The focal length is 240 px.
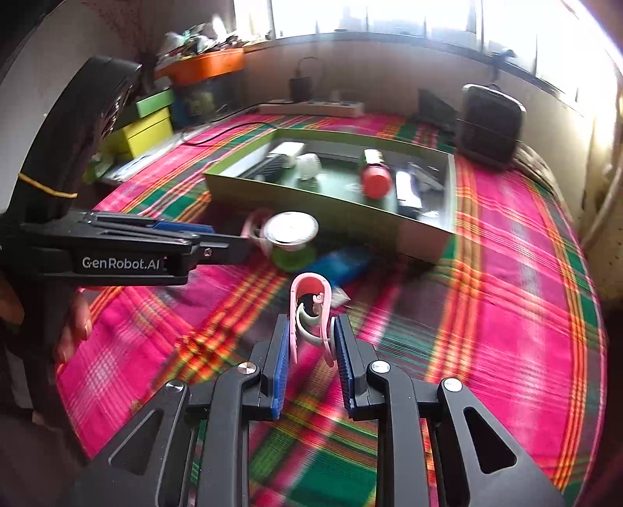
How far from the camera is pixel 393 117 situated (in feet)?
1.510

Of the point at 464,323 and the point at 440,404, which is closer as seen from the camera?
the point at 440,404

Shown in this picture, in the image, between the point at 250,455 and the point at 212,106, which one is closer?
the point at 250,455

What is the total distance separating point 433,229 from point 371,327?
3.08 inches

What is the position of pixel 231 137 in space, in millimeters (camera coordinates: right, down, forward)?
(-155, -243, 408)

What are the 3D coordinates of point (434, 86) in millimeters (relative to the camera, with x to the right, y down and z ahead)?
(285, -400, 384)

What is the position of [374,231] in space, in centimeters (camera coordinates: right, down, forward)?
(4.8, -2.3, 17.5)

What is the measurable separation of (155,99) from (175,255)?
0.605 metres

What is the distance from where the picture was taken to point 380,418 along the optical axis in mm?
64

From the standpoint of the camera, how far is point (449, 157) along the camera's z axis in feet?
0.712

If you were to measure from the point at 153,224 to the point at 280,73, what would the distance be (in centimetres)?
63.9

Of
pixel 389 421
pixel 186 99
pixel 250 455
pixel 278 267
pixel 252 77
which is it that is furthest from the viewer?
pixel 252 77

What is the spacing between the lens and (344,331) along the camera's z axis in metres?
0.100

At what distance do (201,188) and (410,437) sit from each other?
0.312 meters

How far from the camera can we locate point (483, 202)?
224mm

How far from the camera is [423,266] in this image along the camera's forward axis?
0.169m

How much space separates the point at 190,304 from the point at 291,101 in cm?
54.5

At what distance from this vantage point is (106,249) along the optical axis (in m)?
0.062

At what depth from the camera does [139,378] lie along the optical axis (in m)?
0.119

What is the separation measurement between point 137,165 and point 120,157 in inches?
5.82

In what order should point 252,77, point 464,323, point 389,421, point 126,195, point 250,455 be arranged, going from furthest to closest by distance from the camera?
point 252,77, point 126,195, point 464,323, point 250,455, point 389,421

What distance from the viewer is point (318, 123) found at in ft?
1.365

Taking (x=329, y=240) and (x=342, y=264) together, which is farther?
(x=329, y=240)
